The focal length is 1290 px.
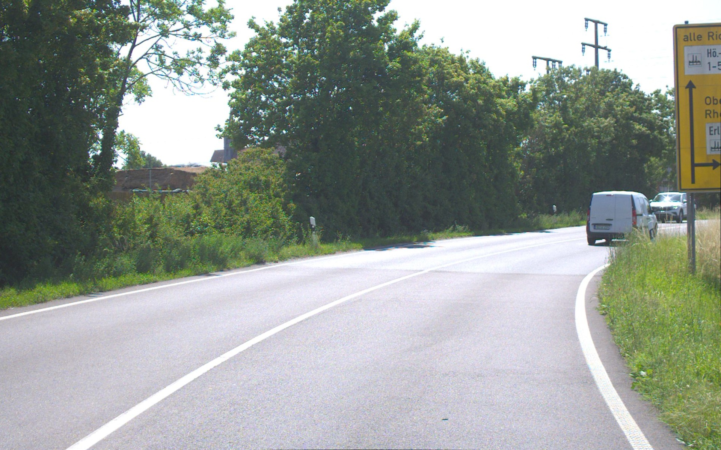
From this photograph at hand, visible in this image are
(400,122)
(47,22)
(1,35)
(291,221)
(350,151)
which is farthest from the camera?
(400,122)

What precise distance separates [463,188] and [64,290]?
3518 cm

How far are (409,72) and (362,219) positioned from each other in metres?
5.08

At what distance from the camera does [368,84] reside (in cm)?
4045

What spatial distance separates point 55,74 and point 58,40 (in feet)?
3.39

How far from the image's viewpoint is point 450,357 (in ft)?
42.1

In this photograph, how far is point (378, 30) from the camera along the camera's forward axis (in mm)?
41586

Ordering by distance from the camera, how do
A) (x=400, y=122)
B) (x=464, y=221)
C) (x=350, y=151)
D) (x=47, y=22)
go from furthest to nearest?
(x=464, y=221) → (x=400, y=122) → (x=350, y=151) → (x=47, y=22)

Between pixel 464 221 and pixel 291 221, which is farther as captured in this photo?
pixel 464 221

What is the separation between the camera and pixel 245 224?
33.4m

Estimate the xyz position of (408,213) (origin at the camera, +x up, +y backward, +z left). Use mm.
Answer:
(261, -48137, -1878)

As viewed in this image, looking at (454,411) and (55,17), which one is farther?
(55,17)

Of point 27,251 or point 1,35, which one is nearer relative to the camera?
point 27,251

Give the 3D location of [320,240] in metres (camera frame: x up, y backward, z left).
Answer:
(-0.53, -34.04, 0.99)

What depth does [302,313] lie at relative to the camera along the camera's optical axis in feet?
56.4

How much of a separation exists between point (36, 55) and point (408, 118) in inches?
973

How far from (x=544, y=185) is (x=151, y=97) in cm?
3515

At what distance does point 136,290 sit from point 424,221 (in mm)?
28693

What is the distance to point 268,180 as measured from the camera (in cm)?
3661

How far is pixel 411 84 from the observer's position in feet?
139

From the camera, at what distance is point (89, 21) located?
70.9 feet

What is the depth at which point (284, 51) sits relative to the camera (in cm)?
4206

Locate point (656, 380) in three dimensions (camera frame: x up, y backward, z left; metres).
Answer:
(-1.30, -10.54, -2.44)
